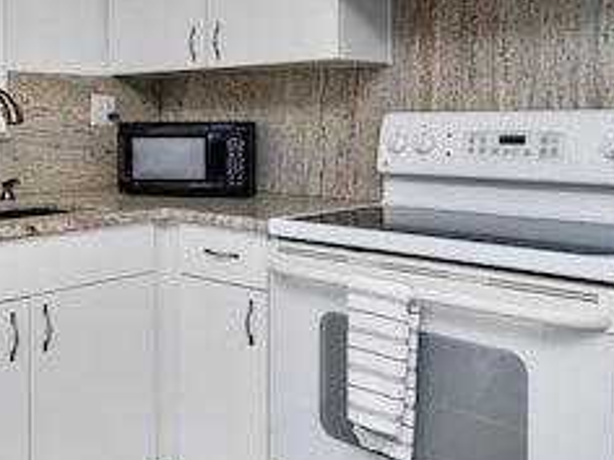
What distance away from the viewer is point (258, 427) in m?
2.22

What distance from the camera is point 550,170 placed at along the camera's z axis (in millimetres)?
2190

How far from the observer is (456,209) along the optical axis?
2379 mm

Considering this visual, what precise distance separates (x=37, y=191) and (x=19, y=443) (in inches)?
41.2

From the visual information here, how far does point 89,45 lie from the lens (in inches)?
113

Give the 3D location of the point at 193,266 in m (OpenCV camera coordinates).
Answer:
(-0.35, 0.11, 2.30)

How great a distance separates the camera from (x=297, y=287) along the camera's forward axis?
6.76ft

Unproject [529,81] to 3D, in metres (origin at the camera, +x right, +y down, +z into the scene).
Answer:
(0.61, -0.44, 2.36)

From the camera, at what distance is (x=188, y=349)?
2.34 metres

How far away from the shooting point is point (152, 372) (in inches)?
92.9

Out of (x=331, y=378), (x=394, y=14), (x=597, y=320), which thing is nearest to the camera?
(x=597, y=320)

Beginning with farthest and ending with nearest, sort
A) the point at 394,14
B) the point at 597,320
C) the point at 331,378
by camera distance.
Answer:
the point at 394,14, the point at 331,378, the point at 597,320

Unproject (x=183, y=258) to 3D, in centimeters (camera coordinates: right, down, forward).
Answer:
(-39, 9, 232)

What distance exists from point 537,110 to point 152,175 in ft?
4.09

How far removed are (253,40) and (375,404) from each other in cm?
123

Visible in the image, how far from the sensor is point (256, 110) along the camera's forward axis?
9.51ft

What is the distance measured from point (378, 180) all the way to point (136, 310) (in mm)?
916

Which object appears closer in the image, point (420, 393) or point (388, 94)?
point (420, 393)

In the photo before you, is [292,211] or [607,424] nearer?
[607,424]

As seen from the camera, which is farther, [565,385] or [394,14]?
[394,14]

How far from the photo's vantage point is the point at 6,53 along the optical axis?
2.57m

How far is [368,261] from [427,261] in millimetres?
147

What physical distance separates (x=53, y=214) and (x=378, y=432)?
1062 mm
